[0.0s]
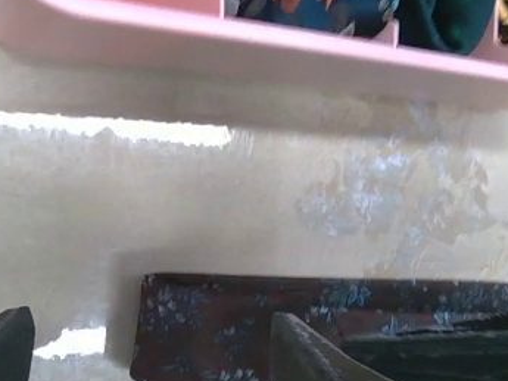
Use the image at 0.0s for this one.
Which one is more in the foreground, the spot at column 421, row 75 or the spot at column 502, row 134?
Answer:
the spot at column 421, row 75
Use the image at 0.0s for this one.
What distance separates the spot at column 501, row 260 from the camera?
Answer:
~336 mm
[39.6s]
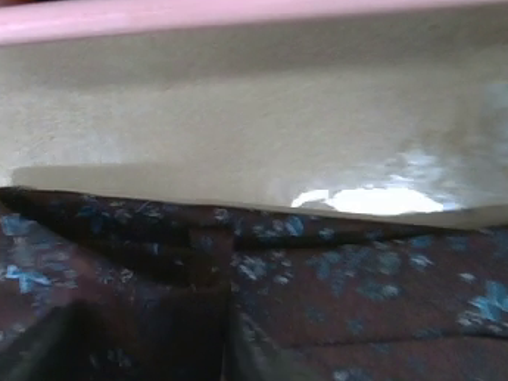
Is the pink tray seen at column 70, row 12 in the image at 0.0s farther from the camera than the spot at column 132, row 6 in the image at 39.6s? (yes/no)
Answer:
yes
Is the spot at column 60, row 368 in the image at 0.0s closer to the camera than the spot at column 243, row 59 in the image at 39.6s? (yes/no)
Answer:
no
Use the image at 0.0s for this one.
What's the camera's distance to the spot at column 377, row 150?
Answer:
~285 mm
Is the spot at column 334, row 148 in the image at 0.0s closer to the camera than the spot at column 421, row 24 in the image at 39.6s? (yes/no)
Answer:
no
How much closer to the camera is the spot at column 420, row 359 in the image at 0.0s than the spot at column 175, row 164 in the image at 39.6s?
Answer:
28 mm
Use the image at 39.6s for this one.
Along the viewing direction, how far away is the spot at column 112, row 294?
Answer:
~138 mm
